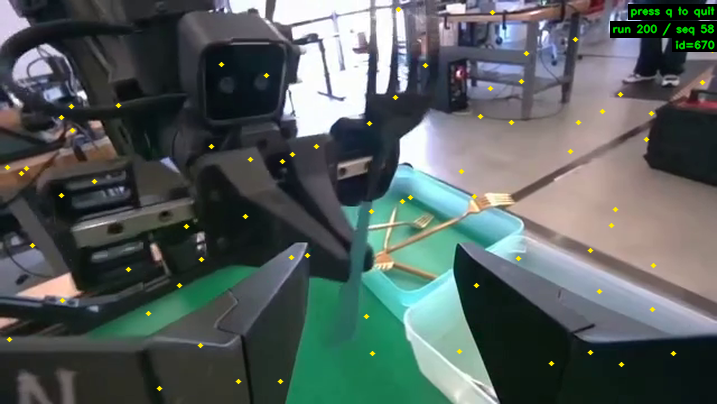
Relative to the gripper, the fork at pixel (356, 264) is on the left.
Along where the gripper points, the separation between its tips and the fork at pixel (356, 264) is 0.03 metres.
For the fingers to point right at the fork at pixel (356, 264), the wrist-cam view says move down.
